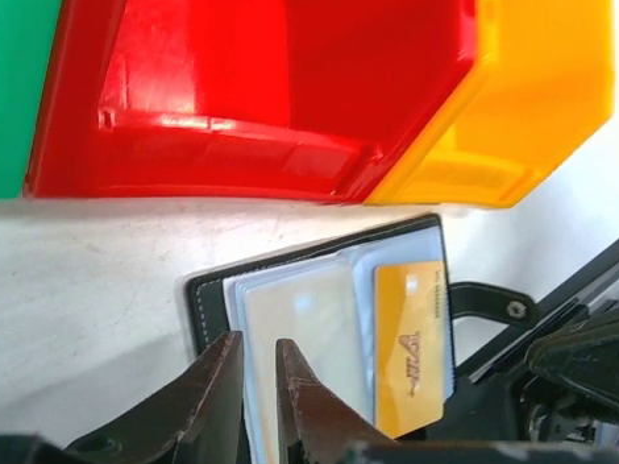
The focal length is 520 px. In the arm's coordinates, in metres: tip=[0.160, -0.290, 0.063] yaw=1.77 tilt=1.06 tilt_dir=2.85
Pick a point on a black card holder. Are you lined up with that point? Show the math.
Black card holder: at (469, 298)
Going straight down, the gripper lands at: (174, 334)
Gap right in the image ≈ 0.189 m
Gap up in the image ≈ 0.011 m
Image right, in the arm's axes = (cos(yaw), sin(yaw)) = (cos(1.77), sin(1.77)) = (-0.198, 0.980)
Image up, in the arm's axes = (-sin(yaw), cos(yaw)) = (-0.980, -0.198)
Move = gap right · image right + gap up · image up = 0.189 · (-0.198, 0.980) + 0.011 · (-0.980, -0.198) = (-0.048, 0.183) m
Target = tip + move = (0.160, -0.290) + (-0.048, 0.183) = (0.112, -0.107) m
Distance to move = √((-0.048)² + 0.183²) = 0.189 m
Lined up (within 0.02 m)? 0.189 ≥ 0.02, so no
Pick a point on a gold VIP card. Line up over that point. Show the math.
Gold VIP card: at (411, 314)
Going straight down, the gripper lands at: (174, 334)
Gap right in the image ≈ 0.125 m
Gap up in the image ≈ 0.004 m
Image right, in the arm's axes = (cos(yaw), sin(yaw)) = (cos(1.77), sin(1.77)) = (-0.198, 0.980)
Image up, in the arm's axes = (-sin(yaw), cos(yaw)) = (-0.980, -0.198)
Move = gap right · image right + gap up · image up = 0.125 · (-0.198, 0.980) + 0.004 · (-0.980, -0.198) = (-0.029, 0.122) m
Target = tip + move = (0.160, -0.290) + (-0.029, 0.122) = (0.131, -0.168) m
Distance to move = √((-0.029)² + 0.122²) = 0.125 m
Lined up before moving (within 0.02 m)? 0.125 ≥ 0.02, so no
